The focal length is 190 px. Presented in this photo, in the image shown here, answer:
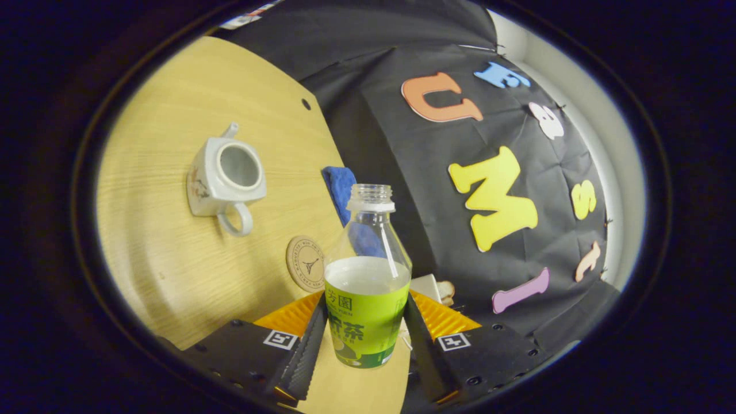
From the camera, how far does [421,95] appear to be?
0.63 meters

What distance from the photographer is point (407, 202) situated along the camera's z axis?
0.63 m

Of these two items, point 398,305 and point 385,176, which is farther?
point 385,176

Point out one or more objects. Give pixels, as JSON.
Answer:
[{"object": "white teapot", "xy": [225, 178]}, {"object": "table", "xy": [161, 115]}, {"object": "water bottle", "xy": [368, 287]}, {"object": "round coaster", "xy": [306, 263]}]

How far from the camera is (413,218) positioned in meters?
0.62

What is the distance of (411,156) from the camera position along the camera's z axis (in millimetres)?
632

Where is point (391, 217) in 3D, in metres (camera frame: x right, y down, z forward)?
(0.076, 0.024, 0.639)

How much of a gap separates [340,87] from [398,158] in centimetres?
52.7

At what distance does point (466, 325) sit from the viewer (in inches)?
2.84

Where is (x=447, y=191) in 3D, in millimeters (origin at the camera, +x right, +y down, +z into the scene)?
(274, -81, 606)

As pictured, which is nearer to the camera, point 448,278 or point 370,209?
point 370,209

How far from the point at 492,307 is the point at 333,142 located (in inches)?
39.50

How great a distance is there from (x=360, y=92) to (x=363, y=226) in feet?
2.77

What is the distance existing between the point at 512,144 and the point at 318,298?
2.884ft

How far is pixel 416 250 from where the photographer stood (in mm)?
619

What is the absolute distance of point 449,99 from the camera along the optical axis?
610 mm

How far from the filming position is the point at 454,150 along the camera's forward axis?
607mm

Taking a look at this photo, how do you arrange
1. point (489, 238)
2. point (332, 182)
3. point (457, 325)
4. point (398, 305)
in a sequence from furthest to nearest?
point (489, 238) > point (332, 182) > point (398, 305) > point (457, 325)
